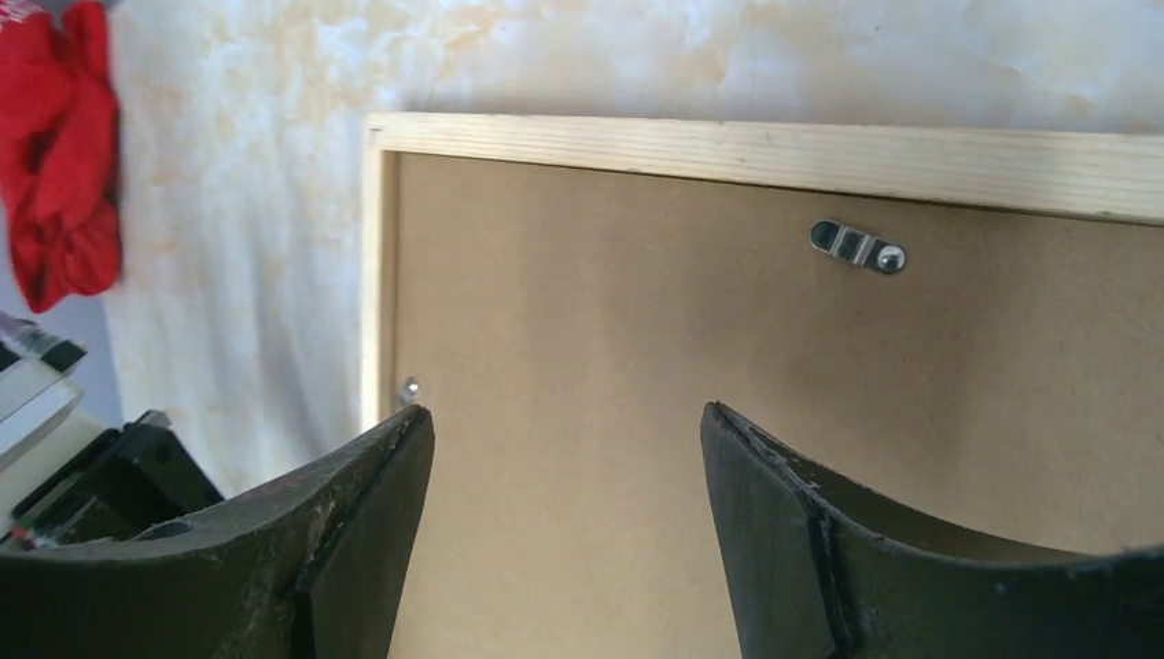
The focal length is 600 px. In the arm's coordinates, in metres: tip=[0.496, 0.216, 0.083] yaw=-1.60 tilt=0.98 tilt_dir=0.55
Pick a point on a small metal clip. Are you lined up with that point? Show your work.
Small metal clip: pixel (846, 243)
Spot straight below the gripper: (677, 383)
Error right in the image ≈ 0.052 m
Error up in the image ≈ 0.044 m
Image right, in the arm's axes = (cos(yaw), sin(yaw)) = (cos(-1.60), sin(-1.60)) = (-0.029, -1.000)
Image up, in the arm's axes = (-sin(yaw), cos(yaw)) = (1.000, -0.029)
Move = error right × image right + error up × image up = 0.052 × (-0.029, -1.000) + 0.044 × (1.000, -0.029) = (0.042, -0.053) m
Target = tip + move = (0.496, 0.216) + (0.042, -0.053) = (0.538, 0.163) m
Distance to move = √(0.042² + (-0.053)²) = 0.068 m
Lined up (within 0.02 m)? 0.068 ≥ 0.02, so no
